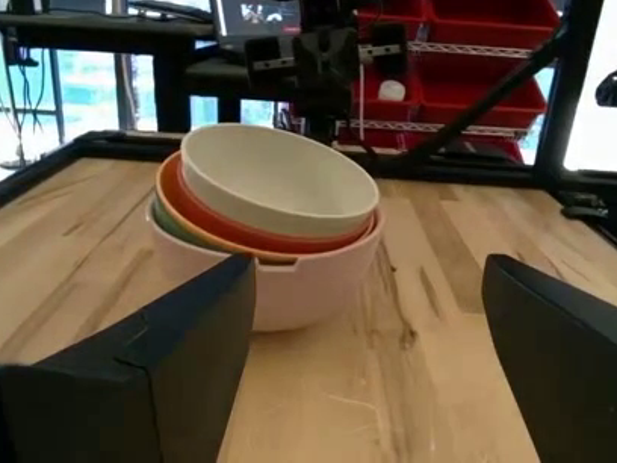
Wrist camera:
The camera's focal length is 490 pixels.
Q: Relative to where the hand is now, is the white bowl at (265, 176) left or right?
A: left
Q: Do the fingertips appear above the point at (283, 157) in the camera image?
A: no
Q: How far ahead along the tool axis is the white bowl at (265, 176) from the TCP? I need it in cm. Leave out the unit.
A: 29.7
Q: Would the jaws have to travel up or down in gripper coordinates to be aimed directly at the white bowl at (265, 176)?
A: down
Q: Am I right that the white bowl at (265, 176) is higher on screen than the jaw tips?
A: yes
